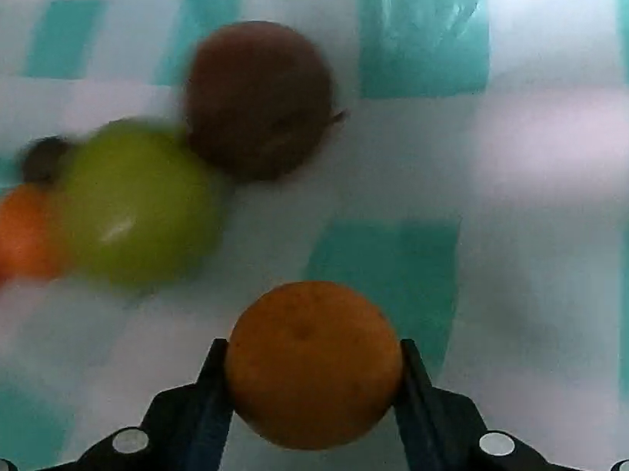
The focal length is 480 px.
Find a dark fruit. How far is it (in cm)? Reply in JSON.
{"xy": [260, 93], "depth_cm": 16.3}
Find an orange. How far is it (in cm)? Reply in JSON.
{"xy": [315, 359], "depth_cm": 9.5}
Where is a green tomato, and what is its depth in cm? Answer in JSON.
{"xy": [140, 214], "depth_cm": 14.6}
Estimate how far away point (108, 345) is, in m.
0.164
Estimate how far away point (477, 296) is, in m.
0.145
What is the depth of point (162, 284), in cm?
17.8
